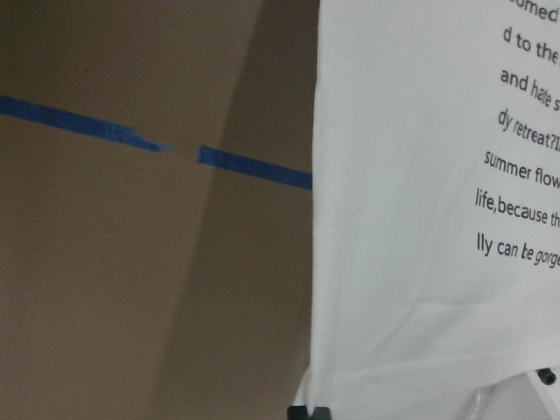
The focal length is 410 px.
| Euclidean the surface at (132, 152)–the surface at (272, 199) | 0.088 m |
| the surface at (132, 152) camera distance | 0.241 m |
| the surface at (386, 272) observed depth | 0.208 m |
| the surface at (305, 166) depth | 0.255 m |
| camera range to the surface at (272, 199) | 0.257 m |
